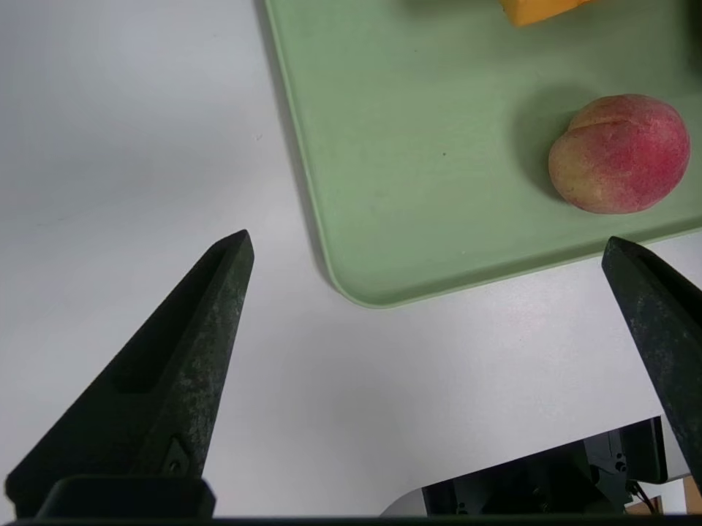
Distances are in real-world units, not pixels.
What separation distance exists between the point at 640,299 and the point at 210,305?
0.094m

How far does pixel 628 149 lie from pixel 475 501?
0.384m

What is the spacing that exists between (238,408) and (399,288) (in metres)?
0.132

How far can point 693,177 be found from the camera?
1.035 ft

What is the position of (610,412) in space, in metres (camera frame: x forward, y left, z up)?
(0.340, -0.197, -0.114)

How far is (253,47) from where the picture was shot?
0.284 m

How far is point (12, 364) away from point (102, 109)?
16.3 cm

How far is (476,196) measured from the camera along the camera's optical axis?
12.00 inches

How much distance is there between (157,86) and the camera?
0.930 feet

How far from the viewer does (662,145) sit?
234mm

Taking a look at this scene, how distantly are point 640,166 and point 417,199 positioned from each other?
0.129 metres

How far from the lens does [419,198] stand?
30.2cm

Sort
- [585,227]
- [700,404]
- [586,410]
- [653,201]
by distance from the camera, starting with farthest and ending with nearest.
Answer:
[586,410], [585,227], [653,201], [700,404]

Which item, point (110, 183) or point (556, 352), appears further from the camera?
point (556, 352)

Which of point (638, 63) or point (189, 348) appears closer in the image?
point (189, 348)

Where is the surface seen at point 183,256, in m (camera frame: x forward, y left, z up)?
(0.298, 0.102, 0.004)

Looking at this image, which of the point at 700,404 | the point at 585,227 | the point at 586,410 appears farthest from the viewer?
the point at 586,410

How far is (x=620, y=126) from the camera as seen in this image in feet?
0.784

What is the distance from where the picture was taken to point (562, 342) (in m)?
0.329

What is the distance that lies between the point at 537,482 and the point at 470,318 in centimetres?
23.3

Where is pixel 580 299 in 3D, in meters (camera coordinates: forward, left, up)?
(0.324, -0.165, -0.026)

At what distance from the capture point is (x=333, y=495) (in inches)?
13.01
